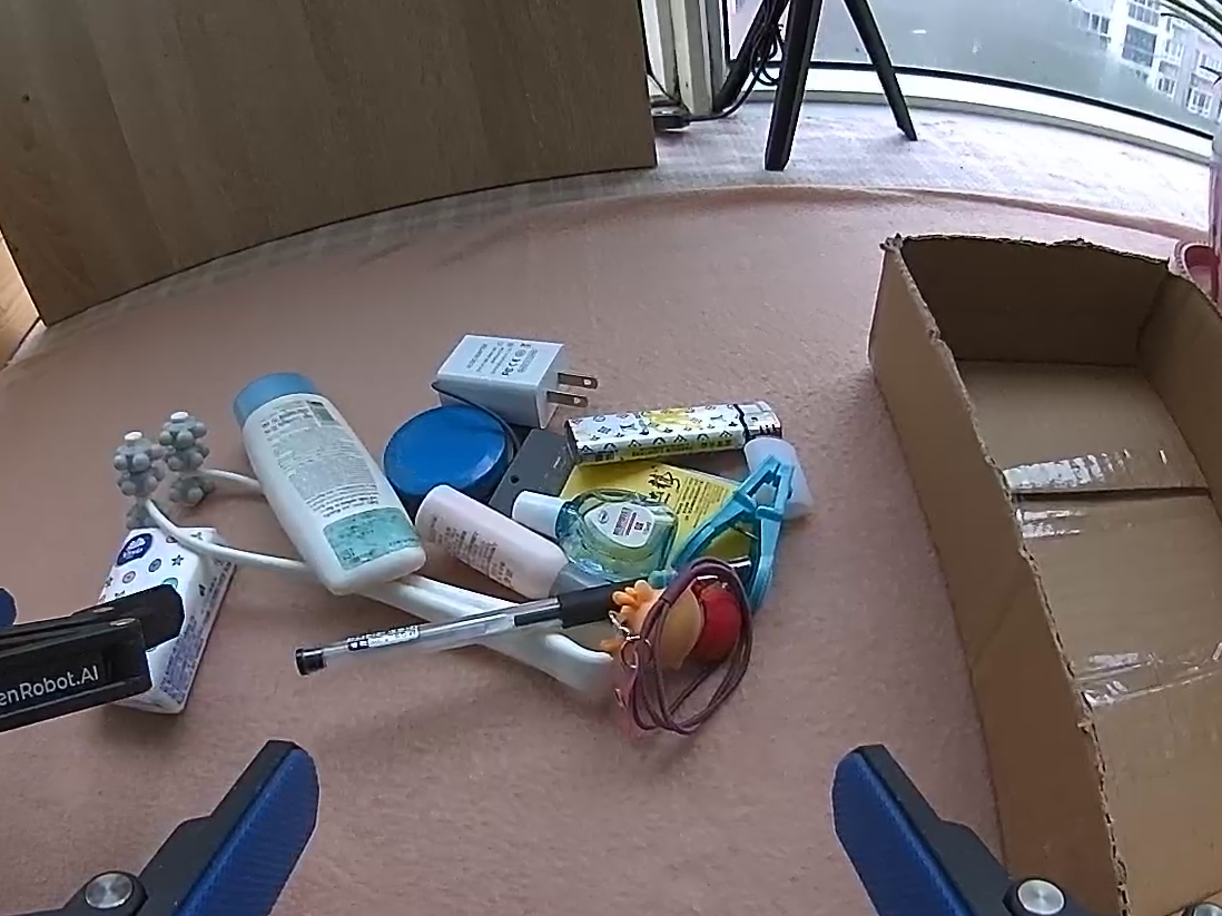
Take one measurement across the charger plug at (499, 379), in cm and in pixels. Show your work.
Real size ≈ 6.5 cm
Endpoints: (436, 373), (583, 389)
Apparent size = √((583 - 436)² + (389 - 373)²) = 148 px
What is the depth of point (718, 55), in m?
0.426
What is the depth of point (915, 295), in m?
0.204
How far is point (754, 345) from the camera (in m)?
0.294
